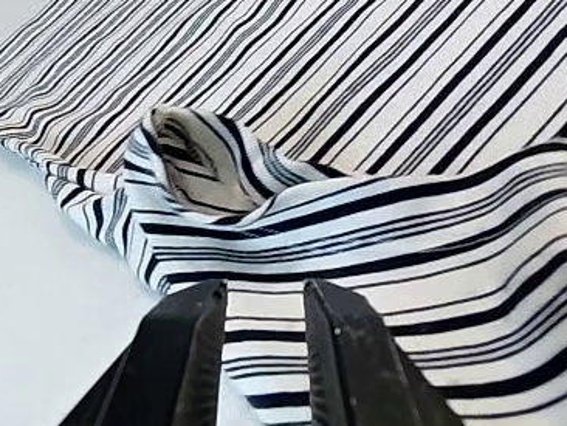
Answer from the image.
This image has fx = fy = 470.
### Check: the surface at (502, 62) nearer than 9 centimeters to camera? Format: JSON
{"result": false}

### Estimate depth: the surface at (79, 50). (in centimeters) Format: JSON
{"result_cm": 31.0}

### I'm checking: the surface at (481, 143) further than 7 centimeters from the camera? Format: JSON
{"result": true}

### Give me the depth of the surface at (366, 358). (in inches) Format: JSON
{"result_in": 2.6}

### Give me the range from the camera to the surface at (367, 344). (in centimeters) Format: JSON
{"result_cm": 7.0}

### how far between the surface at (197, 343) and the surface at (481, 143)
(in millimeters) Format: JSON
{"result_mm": 121}

